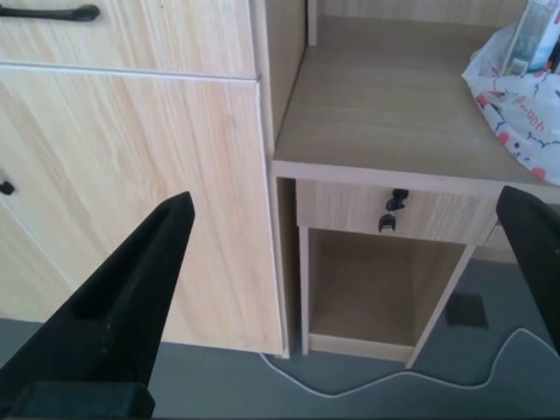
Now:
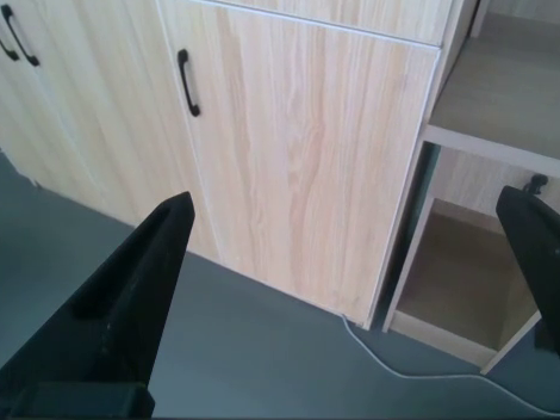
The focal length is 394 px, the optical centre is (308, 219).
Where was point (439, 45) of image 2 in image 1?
[255, 78]
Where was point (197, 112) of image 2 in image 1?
[9, 190]
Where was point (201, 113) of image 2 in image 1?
[16, 190]
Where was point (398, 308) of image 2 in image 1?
[311, 331]
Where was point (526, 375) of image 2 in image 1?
[446, 357]
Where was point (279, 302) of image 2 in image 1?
[188, 356]
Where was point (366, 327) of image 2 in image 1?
[285, 356]
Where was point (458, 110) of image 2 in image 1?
[304, 135]
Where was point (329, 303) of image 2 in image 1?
[239, 345]
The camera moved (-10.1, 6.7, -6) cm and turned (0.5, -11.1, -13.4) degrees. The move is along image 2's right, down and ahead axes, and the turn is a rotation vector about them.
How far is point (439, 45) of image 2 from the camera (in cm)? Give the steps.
Match in image 1: (255, 78)
Lens distortion: small
Corrected for the turn = (255, 78) rotated by (-0.5, 11.1, 13.4) degrees = (365, 82)
Shift in x = 365 − 439 = -74 px
Pixels from centre = 365 − 308 = 57 px
Depth = (focal length × move right − pixels from centre × move ahead) ÷ shift = (394 × (-10.1) − 57 × (-6)) ÷ (-74) = (-3979.4 − (-342)) ÷ (-74) = -3637.4 ÷ (-74) = 49.2 cm
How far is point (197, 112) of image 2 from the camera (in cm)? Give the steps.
Match in image 1: (9, 190)
Lens distortion: small
Corrected for the turn = (9, 190) rotated by (-0.5, 11.1, 13.4) degrees = (127, 144)
Shift in x = 127 − 197 = -70 px
Pixels from centre = 127 − 308 = -181 px
Depth = (focal length × move right − pixels from centre × move ahead) ÷ shift = (394 × (-10.1) − (-181) × (-6)) ÷ (-70) = (-3979.4 − 1086) ÷ (-70) = -5065.4 ÷ (-70) = 72.4 cm
